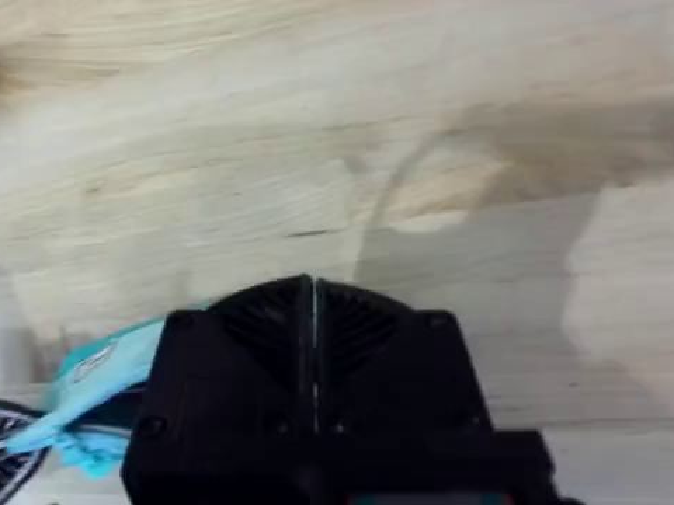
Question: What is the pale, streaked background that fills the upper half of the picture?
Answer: It is a light-coloured surface with a wood grain.

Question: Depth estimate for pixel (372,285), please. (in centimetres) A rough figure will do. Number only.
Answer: 34

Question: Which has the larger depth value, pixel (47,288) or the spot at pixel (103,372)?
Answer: pixel (47,288)

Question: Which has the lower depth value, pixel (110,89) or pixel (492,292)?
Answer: pixel (492,292)

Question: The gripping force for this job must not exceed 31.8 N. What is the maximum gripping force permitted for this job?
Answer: 31.8 N

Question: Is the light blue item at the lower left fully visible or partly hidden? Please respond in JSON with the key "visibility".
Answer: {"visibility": "partly hidden"}

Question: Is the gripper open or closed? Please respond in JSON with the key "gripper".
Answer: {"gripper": "closed"}

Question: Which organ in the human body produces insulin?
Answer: The pancreas

